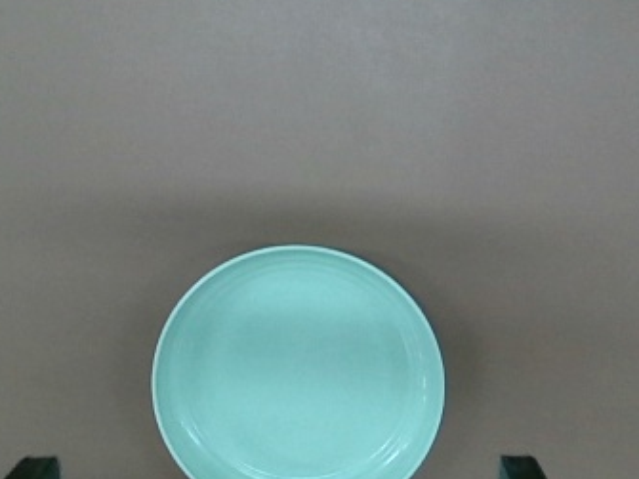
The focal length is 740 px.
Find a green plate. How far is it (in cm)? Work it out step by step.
Location: (298, 374)
Edge pixels: (153, 385), (443, 385)
Apparent span = 443 - 153 = 290 px
Physical span ≈ 19.7 cm
Depth = focal length × physical span / apparent span = 740 × 19.7 / 290 = 50.3 cm
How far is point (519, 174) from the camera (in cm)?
50.3
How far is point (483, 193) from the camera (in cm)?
50.5
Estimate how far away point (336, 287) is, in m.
0.509
